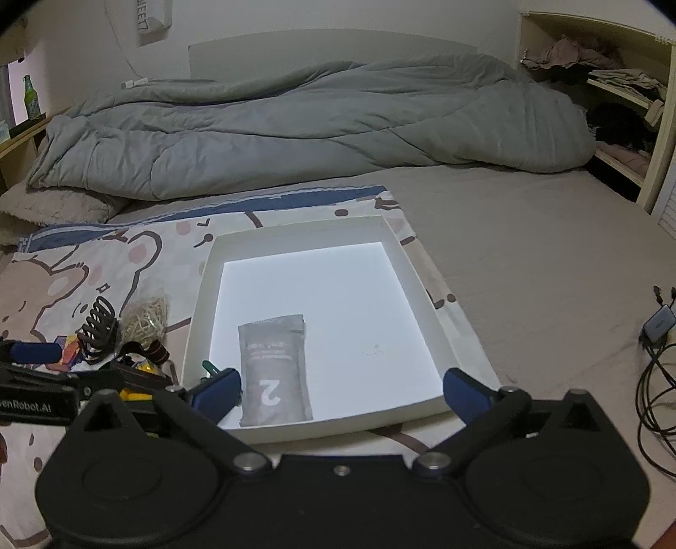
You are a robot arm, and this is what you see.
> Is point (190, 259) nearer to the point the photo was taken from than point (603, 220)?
Yes
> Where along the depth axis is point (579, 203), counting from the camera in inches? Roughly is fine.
26 inches
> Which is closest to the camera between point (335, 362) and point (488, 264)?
Point (335, 362)
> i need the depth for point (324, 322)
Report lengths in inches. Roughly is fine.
15 inches
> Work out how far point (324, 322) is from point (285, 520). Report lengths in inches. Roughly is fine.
14 inches
